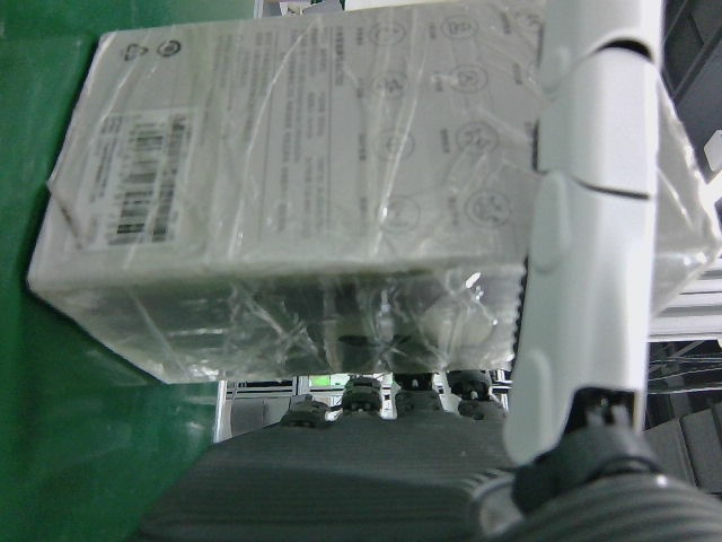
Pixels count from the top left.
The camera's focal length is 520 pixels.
What is the depth value of the spot at (377, 167)? I need it in millimeters. Number only. Answer: 120
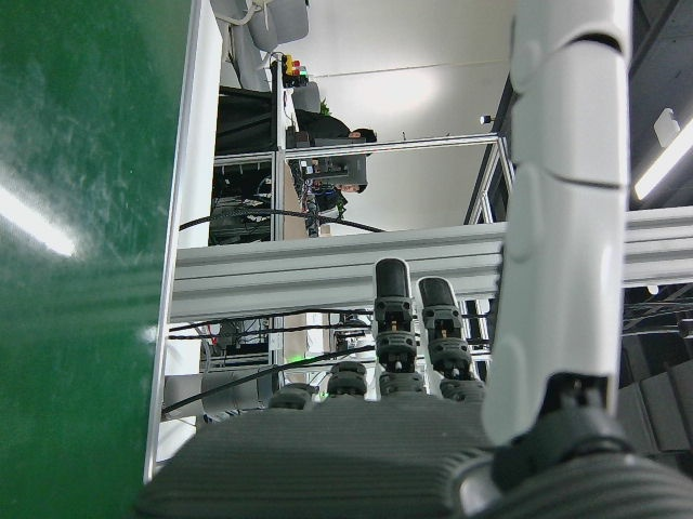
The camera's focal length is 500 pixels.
What is the depth value of the spot at (29, 320)? I need it in millimeters. Number only. Answer: 168
